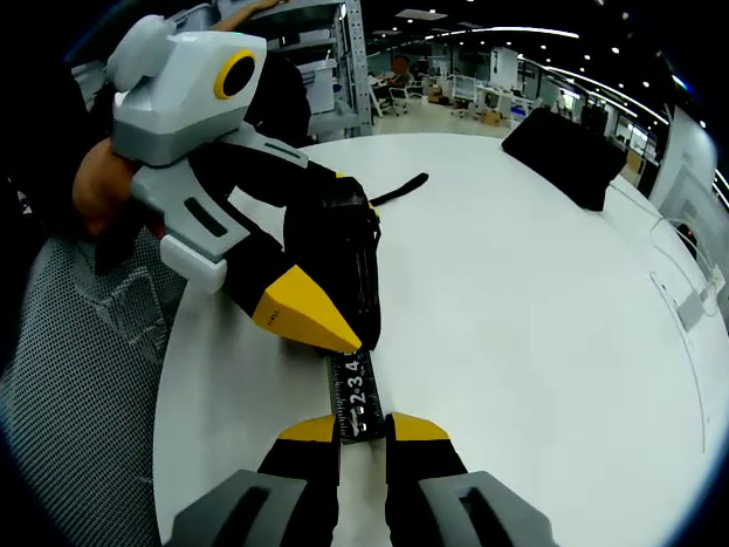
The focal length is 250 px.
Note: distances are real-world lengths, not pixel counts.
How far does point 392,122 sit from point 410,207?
3362 millimetres

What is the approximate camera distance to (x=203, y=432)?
0.112 metres

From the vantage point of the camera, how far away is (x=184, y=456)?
9.9 centimetres

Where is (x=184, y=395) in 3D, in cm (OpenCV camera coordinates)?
(-13.3, 8.6, 13.0)

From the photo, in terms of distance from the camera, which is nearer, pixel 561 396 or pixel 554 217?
pixel 561 396

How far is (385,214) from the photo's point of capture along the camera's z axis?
238mm

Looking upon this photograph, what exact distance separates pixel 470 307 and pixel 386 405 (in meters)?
0.088

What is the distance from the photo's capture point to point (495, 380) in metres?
0.125

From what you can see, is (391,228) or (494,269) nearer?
(494,269)

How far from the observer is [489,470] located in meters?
0.090

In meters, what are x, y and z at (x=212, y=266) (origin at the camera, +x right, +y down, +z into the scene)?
(-0.063, -0.004, 0.090)

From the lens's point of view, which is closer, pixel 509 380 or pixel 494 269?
pixel 509 380

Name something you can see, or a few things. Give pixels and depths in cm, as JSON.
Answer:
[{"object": "tape measure", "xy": [338, 259], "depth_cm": 12.1}]

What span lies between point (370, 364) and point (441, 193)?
20.8cm

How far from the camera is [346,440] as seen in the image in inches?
3.98

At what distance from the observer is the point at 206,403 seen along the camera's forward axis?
0.127 m

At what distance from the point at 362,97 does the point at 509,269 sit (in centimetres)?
104.5

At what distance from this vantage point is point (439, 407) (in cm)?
12.1
